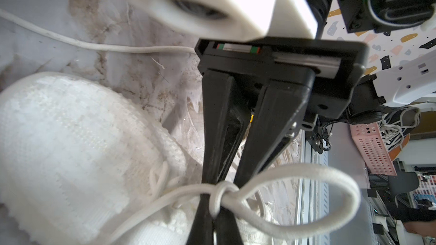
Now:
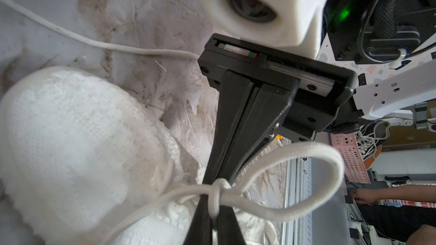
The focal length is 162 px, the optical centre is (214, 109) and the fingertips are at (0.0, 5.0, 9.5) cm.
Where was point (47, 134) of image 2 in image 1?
[35, 143]
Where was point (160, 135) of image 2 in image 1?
[155, 137]
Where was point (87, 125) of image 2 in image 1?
[77, 131]
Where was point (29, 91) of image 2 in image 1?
[13, 100]
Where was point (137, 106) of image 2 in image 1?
[130, 108]
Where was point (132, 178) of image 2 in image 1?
[127, 182]
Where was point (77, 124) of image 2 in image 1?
[66, 131]
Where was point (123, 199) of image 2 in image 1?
[115, 205]
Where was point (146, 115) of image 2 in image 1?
[139, 116]
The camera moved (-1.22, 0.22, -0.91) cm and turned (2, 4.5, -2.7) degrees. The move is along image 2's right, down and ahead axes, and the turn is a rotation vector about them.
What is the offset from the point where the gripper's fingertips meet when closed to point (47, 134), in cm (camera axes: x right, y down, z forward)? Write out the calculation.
In image 1: (35, 143)
Lens distortion: small
Without the rotation = (35, 143) rotated by (-2, -4.5, 2.7) degrees = (1, 143)
Disparity in x = 1 − 47 = -46 px
Pixels from centre = 1 − 214 = -213 px
Depth = (focal length × move right − pixels from centre × move ahead) / disparity = (162 × (-1.22) − (-213) × (-0.91)) / (-46) = (-197.64 − 193.83) / (-46) = -391.47 / (-46) = 8.5 cm
Right of the camera = (x − centre x) × depth / focal length = (47 − 214) × 8.5 / 162 = -8.8 cm
Down from the camera = (y − centre y) × depth / focal length = (134 − 109) × 8.5 / 162 = 1.3 cm
Offset = (right, down, depth) − fingertips = (-8.8, 1.3, 8.5) − (0.0, 5.0, 9.5) = (-8.8, -3.7, -1.0) cm
Between the fingers? no
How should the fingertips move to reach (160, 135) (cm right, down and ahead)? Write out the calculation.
In image 1: (155, 137)
Lens distortion: small
Without the rotation = (155, 137) rotated by (-2, -4.5, 2.7) degrees = (138, 141)
Disparity in x = 138 − 160 = -22 px
Pixels from centre = 138 − 214 = -76 px
Depth = (focal length × move right − pixels from centre × move ahead) / disparity = (162 × (-1.22) − (-76) × (-0.91)) / (-22) = (-197.64 − 69.16) / (-22) = -266.8 / (-22) = 12.1 cm
Right of the camera = (x − centre x) × depth / focal length = (160 − 214) × 12.1 / 162 = -4.0 cm
Down from the camera = (y − centre y) × depth / focal length = (135 − 109) × 12.1 / 162 = 1.9 cm
Offset = (right, down, depth) − fingertips = (-4.0, 1.9, 12.1) − (0.0, 5.0, 9.5) = (-4.0, -3.1, 2.6) cm
Between the fingers? no
